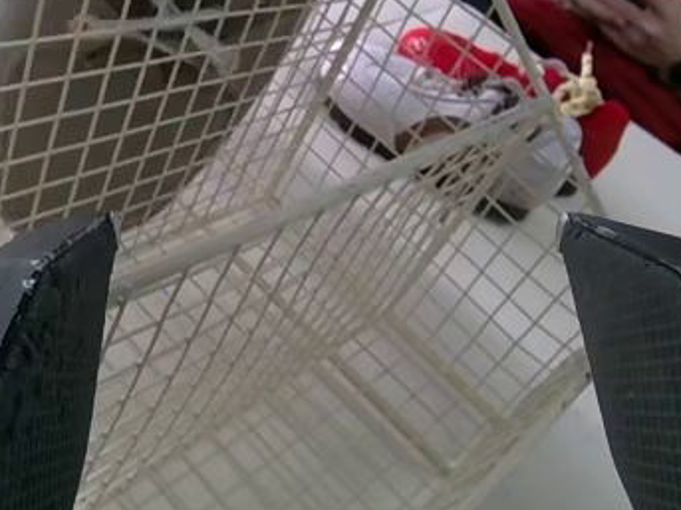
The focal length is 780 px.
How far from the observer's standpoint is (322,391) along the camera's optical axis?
335mm

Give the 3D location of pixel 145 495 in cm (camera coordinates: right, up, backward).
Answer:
(-6.5, -8.0, -26.5)

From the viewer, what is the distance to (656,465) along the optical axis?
8.4 cm

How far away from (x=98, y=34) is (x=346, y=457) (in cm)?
19.0

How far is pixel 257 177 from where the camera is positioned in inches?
14.66

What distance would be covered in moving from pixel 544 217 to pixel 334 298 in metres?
0.226

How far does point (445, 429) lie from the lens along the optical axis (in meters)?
0.352

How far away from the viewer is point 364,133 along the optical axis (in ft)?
1.605

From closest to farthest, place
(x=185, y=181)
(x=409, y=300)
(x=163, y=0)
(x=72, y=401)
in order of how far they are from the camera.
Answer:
(x=72, y=401) < (x=163, y=0) < (x=185, y=181) < (x=409, y=300)

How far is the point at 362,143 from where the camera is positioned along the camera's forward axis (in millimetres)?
488

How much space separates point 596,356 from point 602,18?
89.1cm

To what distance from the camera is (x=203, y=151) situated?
0.283m

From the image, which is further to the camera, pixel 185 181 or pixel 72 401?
pixel 185 181

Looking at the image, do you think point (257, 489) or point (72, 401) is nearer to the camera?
point (72, 401)

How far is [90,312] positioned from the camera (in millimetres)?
87

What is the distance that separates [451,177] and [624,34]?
70.2 centimetres

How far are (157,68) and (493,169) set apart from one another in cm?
13.1

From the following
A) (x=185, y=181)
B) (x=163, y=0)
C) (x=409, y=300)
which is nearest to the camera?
(x=163, y=0)

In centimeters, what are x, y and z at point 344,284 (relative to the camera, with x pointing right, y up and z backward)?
(0.2, -1.3, -35.6)

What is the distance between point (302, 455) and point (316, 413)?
2.2 cm

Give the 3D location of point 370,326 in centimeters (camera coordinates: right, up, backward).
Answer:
(1.4, -3.3, -37.8)

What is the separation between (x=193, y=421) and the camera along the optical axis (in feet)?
0.922

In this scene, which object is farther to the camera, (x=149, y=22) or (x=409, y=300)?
(x=409, y=300)
